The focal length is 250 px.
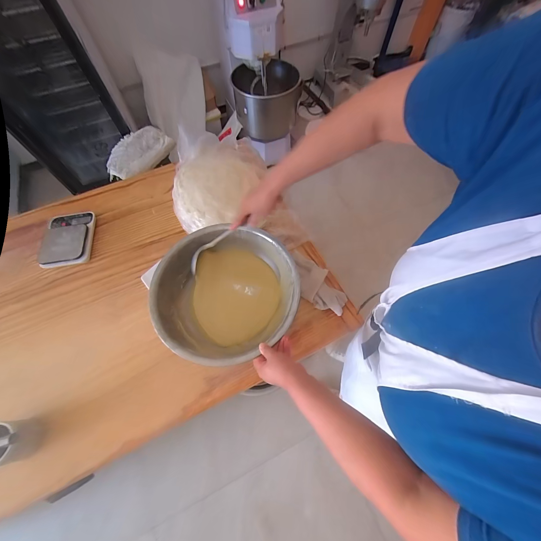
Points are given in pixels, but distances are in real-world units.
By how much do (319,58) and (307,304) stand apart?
1.553 metres

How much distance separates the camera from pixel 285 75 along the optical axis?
4.128 ft

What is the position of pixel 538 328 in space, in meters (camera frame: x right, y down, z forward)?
(0.184, 0.040, 0.169)

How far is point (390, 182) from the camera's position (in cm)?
144.7

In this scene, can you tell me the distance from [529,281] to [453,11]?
186.1 cm

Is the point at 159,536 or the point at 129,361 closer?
the point at 129,361

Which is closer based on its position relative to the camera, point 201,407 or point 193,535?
point 201,407

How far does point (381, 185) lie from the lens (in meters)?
1.456

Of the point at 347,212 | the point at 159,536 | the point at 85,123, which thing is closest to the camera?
the point at 159,536

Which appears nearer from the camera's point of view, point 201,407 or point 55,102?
point 201,407

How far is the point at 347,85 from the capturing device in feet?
5.008

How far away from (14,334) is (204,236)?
519 mm

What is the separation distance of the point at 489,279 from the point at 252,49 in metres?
1.326

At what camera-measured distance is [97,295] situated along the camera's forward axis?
0.658 meters

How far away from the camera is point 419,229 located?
5.299ft

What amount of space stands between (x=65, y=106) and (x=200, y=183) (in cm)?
78.6

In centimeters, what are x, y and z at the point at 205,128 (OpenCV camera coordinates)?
(-39.1, -85.8, 148.7)

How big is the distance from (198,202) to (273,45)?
2.991ft

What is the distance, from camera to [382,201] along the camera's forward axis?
60.55 inches

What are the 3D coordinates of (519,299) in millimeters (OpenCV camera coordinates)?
(183, 21, 181)

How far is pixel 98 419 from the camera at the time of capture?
508 millimetres

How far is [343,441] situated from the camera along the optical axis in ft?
1.010

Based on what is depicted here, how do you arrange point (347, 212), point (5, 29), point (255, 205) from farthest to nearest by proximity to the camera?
point (347, 212), point (5, 29), point (255, 205)
